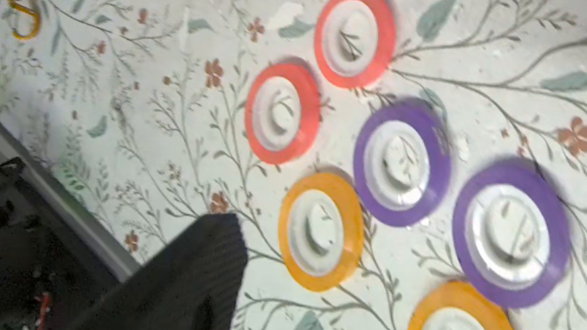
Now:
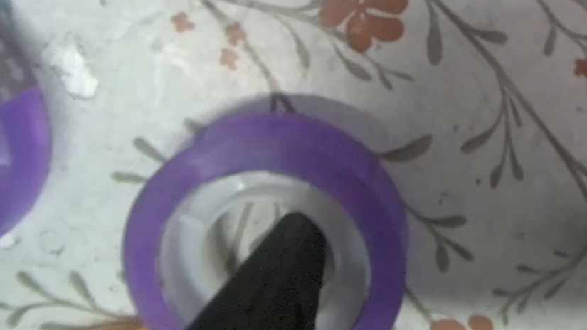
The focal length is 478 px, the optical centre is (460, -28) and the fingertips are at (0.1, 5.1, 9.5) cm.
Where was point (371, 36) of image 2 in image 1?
[579, 149]
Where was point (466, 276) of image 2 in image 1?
out of view
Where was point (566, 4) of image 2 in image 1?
out of view
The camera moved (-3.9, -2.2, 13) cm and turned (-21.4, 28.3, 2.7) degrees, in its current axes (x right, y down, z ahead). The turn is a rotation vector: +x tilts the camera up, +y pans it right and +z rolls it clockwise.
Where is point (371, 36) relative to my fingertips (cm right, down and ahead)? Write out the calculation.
Match in image 1: (579, 149)
Lens distortion: small, but non-square pixels can throw off triangulation
Depth by eye ≈ 9.1 cm
Right of the camera = (x − centre x) × depth / focal length = (371 − 460) × 9.1 / 478 = -1.7 cm
Down from the camera = (y − centre y) × depth / focal length = (36 − (-28)) × 9.1 / 478 = 1.2 cm
Offset = (right, down, depth) − fingertips = (-1.7, 1.2, 9.1) − (0.1, 5.1, 9.5) = (-1.8, -3.9, -0.4) cm
Between the fingers? no
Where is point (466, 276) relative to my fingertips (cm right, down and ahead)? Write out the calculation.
Match in image 1: out of view, so can't triangulate
Depth by eye ≈ 10.1 cm
Right of the camera ≈ 0.1 cm
Down from the camera ≈ 6.0 cm
Offset = (right, down, depth) − fingertips = (0.1, 6.0, 10.1) − (0.1, 5.1, 9.5) = (0.0, 0.9, 0.6) cm
Between the fingers? maybe
